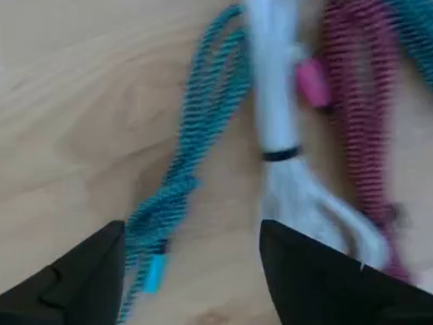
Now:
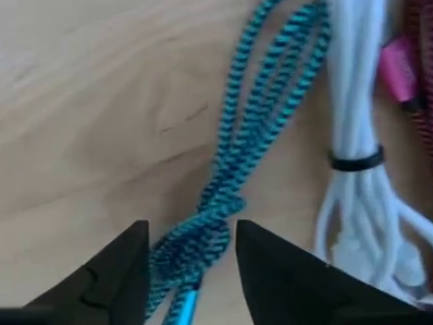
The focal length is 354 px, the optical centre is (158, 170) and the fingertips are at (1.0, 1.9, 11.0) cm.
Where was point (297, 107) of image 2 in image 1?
[235, 111]
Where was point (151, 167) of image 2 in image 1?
[122, 159]
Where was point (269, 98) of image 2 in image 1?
[215, 104]
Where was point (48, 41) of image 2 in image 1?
[39, 59]
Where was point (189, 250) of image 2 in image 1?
[153, 220]
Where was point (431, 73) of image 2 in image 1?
[337, 85]
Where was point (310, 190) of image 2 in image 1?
[248, 173]
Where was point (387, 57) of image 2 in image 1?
[302, 73]
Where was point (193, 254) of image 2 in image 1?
[154, 223]
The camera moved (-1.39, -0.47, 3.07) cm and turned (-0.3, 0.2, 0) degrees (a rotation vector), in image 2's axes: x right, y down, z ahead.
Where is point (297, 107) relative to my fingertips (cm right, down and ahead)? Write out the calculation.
Same point in image 1: (235, 111)
Lens distortion: small
Without the rotation = (235, 111) rotated by (0.3, -0.2, 0) degrees = (234, 109)
Disparity in x = 234 - 297 = -63 px
Pixels from centre = 234 - 158 = 76 px
Depth = (focal length × move right - pixels from centre × move ahead) / disparity = (354 × (-1.39) - 76 × 3.07) / (-63) = (-492.06 - 233.32) / (-63) = -725.38 / (-63) = 11.5 cm
Right of the camera = (x - centre x) × depth / focal length = (297 - 158) × 11.5 / 354 = 4.5 cm
Down from the camera = (y - centre y) × depth / focal length = (107 - 170) × 11.5 / 354 = -2.0 cm
Offset = (right, down, depth) - fingertips = (4.5, -2.0, 11.5) - (1.0, 1.9, 11.0) = (3.5, -3.9, 0.5) cm
Between the fingers? no
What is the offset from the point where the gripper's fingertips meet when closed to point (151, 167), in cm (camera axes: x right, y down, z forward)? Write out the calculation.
Same point in image 1: (122, 159)
Lens distortion: small
Without the rotation = (122, 159) rotated by (0.3, -0.2, 0) degrees = (121, 157)
Disparity in x = 121 - 151 = -30 px
Pixels from centre = 121 - 158 = -37 px
Depth = (focal length × move right - pixels from centre × move ahead) / disparity = (354 × (-1.39) - (-37) × 3.07) / (-30) = (-492.06 - (-113.59)) / (-30) = -378.47 / (-30) = 12.6 cm
Right of the camera = (x - centre x) × depth / focal length = (151 - 158) × 12.6 / 354 = -0.2 cm
Down from the camera = (y - centre y) × depth / focal length = (167 - 170) × 12.6 / 354 = -0.1 cm
Offset = (right, down, depth) - fingertips = (-0.2, -0.1, 12.6) - (1.0, 1.9, 11.0) = (-1.2, -2.0, 1.6) cm
Between the fingers? no
